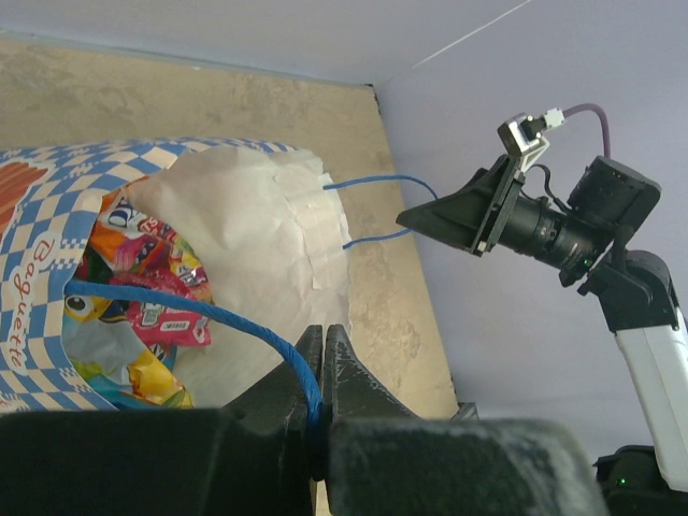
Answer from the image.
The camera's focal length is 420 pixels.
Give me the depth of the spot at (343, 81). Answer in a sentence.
The estimated depth of the spot at (343, 81) from the camera is 0.80 m.
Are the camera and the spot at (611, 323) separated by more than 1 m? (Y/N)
N
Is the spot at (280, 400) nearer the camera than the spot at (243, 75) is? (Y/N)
Y
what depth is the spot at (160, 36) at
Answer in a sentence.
Seen from the camera, the spot at (160, 36) lies at a depth of 0.50 m.
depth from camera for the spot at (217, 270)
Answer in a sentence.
Looking through the camera, the spot at (217, 270) is about 0.19 m away.
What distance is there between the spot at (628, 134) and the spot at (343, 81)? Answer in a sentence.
The spot at (628, 134) and the spot at (343, 81) are 0.50 m apart.
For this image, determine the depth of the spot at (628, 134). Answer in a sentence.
From the viewpoint of this photo, the spot at (628, 134) is 0.66 m away.
